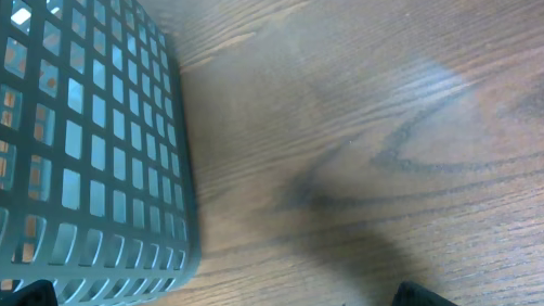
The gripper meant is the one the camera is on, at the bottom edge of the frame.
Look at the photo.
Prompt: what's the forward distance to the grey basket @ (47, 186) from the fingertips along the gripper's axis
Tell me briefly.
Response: 10.6cm along the approach axis.

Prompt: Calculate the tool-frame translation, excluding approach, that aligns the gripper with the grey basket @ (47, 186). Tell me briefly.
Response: The gripper should go 9.9cm to the left and 2.2cm down.

